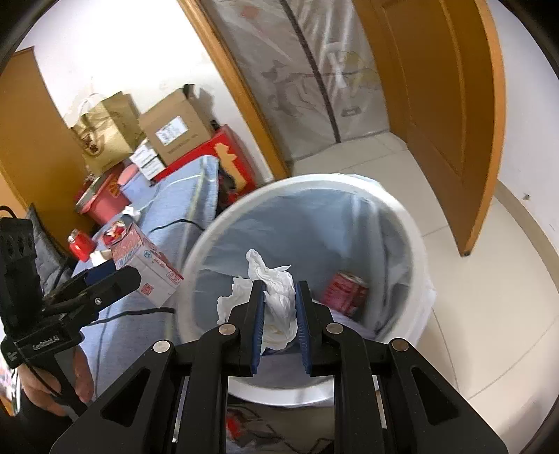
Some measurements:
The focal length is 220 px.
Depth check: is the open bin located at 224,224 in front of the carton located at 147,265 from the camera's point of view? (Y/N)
N.
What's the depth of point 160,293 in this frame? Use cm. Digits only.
15.4
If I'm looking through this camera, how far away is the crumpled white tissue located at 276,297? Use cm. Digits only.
11.6
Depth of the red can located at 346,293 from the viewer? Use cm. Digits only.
24.3
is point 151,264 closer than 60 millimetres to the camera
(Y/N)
N.
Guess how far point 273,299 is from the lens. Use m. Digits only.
0.115
